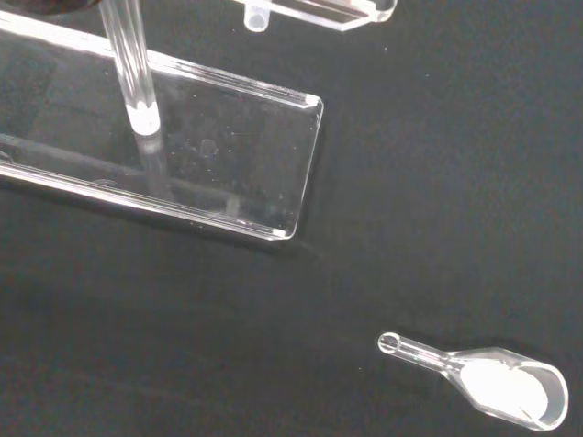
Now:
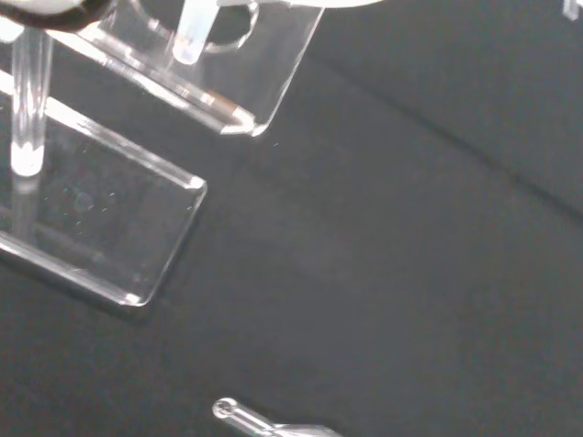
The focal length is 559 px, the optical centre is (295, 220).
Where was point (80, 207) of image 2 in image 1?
[206, 153]
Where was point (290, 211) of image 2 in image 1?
[419, 105]
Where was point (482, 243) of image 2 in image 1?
out of view
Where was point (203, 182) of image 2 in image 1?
[318, 98]
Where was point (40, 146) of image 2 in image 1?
[153, 102]
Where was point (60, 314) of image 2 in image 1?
[215, 262]
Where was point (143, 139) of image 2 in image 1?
[248, 67]
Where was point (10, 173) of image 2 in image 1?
[133, 137]
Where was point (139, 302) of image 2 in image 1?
[286, 235]
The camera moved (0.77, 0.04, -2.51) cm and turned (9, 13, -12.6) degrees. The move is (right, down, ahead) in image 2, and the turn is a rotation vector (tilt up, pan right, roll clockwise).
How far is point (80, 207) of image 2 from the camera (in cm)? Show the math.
Same point in image 1: (206, 153)
Lens distortion: small
Corrected for the turn = (206, 153) rotated by (-9, -13, 12.6) degrees = (79, 206)
Disparity in x = 79 - 80 = -1 px, too small to triangulate
Estimated depth ~ 34.9 cm
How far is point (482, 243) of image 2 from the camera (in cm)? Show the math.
Same point in image 1: out of view, so can't triangulate
Estimated depth ~ 49.1 cm
